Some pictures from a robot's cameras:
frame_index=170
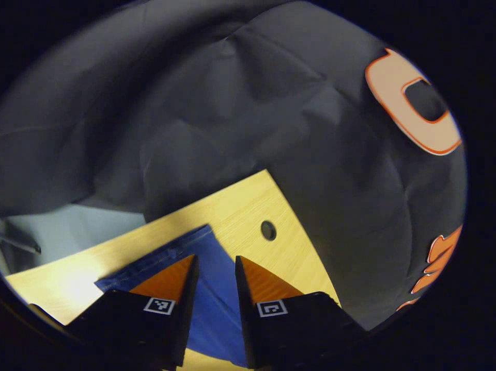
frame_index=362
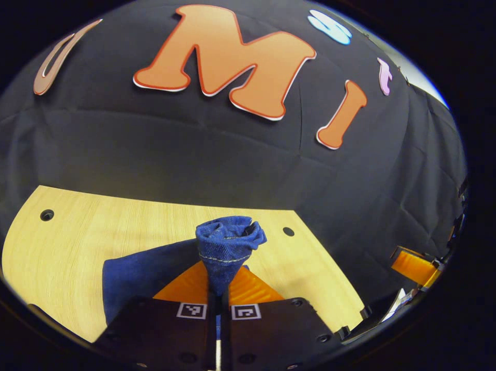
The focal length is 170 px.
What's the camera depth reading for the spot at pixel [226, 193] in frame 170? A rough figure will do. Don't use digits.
three hundred seventy-two millimetres
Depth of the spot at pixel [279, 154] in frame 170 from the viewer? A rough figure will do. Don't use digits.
four hundred seventy-seven millimetres
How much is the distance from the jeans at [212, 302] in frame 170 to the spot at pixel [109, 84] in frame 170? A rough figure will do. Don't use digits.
five hundred fifty millimetres
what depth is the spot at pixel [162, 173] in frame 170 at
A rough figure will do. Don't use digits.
five hundred ninety-nine millimetres
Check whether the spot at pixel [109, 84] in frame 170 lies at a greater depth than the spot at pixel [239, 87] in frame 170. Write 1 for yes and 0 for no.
0
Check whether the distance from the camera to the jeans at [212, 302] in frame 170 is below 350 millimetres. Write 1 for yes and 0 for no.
1
